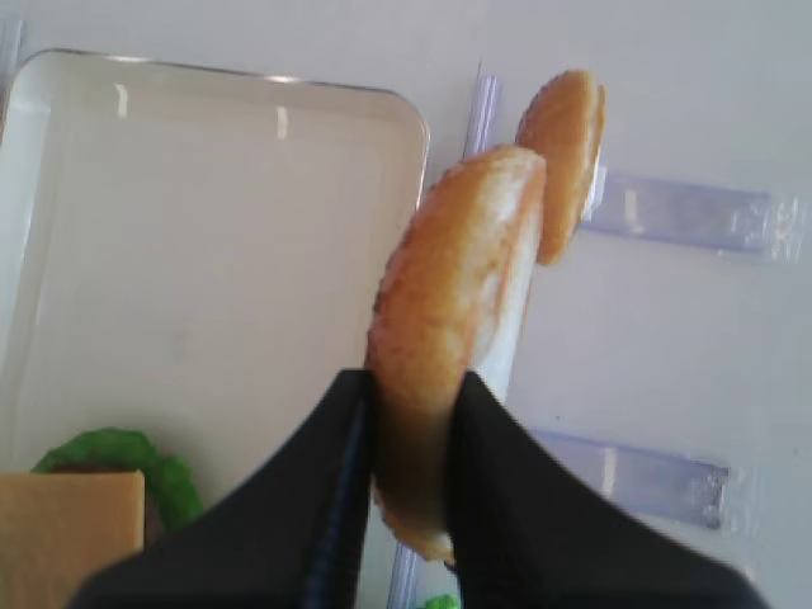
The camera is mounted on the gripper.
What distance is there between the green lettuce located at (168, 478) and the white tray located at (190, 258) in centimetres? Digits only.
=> 12.6
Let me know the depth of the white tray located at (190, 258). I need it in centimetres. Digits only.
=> 37.2
